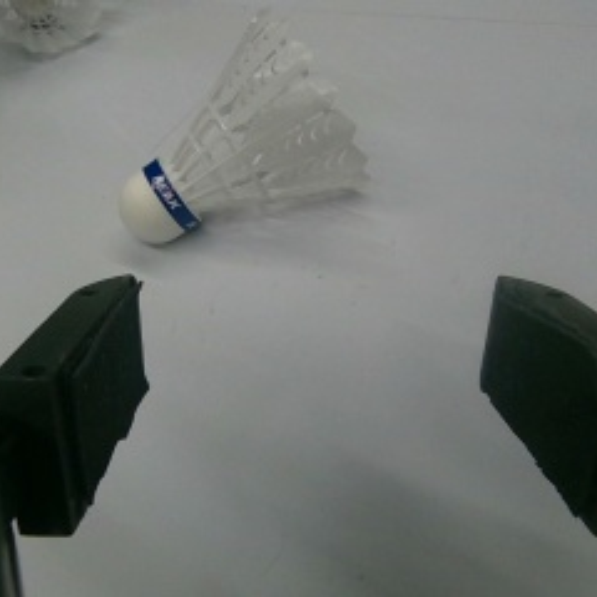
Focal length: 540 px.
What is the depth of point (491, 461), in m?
0.126
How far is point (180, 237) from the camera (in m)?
0.193
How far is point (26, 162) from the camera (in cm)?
24.3
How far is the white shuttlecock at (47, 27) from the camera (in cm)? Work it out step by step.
Actual span: about 5.5 cm
Opposite edges: (1, 27), (95, 27)
Span in the image = 95 - 1 = 94 px
Depth = focal length * actual span / span in the image = 540 * 5.5 / 94 = 31.6 cm
